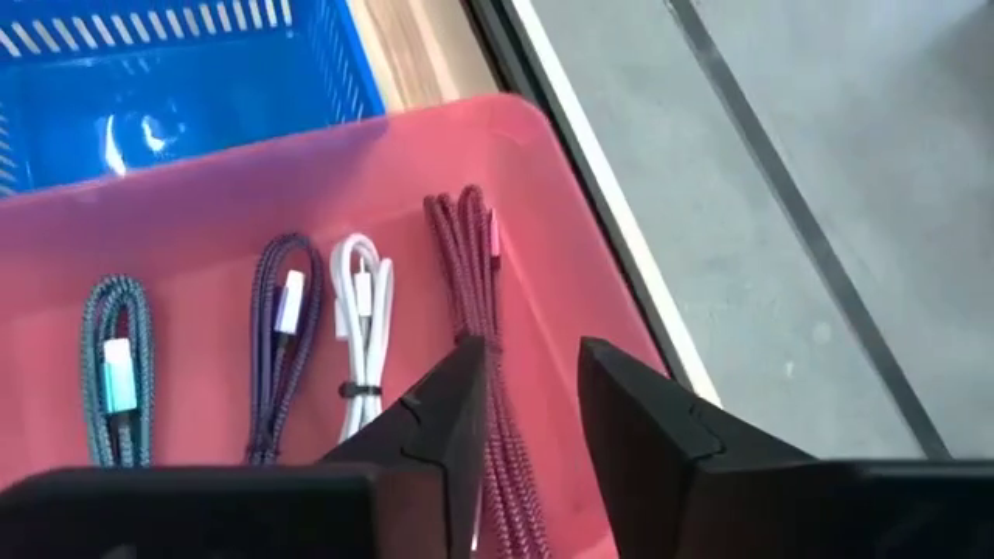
[request] Operator check: the pink bin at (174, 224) left or right of TCP?
[reply] left
[request] How far must you still advance to be level with the pink bin? [metres] Number only.
[reply] 0.078
[request] If I want the jaws centered on the pink bin vertically in the wrist view, how far up or down do I go? [metres] Number only. Use signs: + is up.
[reply] 0.011
